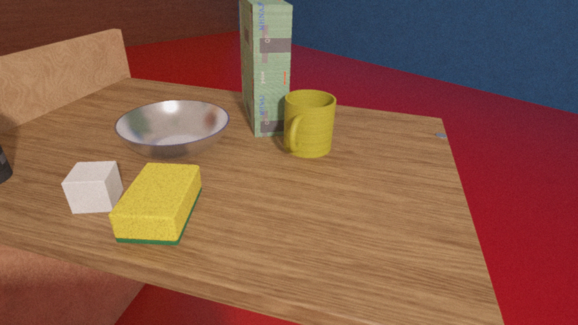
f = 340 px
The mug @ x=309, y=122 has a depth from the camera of 500 mm.
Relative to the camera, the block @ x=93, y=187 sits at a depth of 385 mm.
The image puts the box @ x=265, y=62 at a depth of 521 mm.
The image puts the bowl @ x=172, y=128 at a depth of 580 mm.
